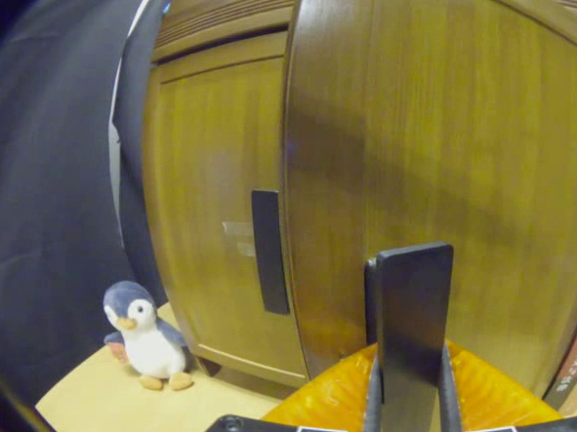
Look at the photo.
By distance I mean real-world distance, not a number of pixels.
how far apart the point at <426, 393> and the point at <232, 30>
41.0 cm.
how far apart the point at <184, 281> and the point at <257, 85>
30.8 cm.
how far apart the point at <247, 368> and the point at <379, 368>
40.2 cm.
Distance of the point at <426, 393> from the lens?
10.8 cm.
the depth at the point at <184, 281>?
43.5 cm.
